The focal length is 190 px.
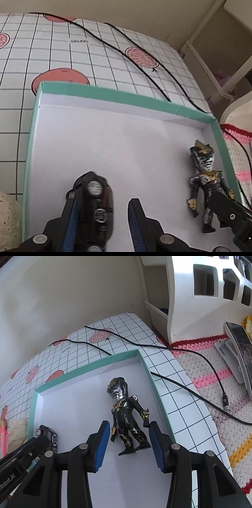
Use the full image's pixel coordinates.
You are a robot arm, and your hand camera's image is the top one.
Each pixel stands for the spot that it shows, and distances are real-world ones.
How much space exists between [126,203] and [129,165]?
39mm

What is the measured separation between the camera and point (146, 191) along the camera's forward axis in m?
0.17

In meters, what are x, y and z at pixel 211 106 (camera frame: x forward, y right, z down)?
(0.329, 0.161, -0.040)

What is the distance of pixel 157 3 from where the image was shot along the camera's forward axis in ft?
1.39

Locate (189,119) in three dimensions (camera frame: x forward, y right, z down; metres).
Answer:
(0.244, 0.085, -0.011)

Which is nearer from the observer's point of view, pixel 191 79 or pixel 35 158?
pixel 35 158

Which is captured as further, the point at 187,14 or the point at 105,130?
the point at 187,14

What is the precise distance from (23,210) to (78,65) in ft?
0.64

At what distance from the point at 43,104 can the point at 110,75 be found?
109 millimetres

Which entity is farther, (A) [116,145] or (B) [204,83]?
(B) [204,83]

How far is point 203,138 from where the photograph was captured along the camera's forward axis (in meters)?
0.26

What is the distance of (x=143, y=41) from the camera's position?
36.8 centimetres

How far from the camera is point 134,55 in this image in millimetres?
315

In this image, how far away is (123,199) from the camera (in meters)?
0.16

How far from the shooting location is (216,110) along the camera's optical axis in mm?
332

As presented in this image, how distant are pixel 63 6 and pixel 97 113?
1.155 ft

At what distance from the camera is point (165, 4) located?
1.411 ft
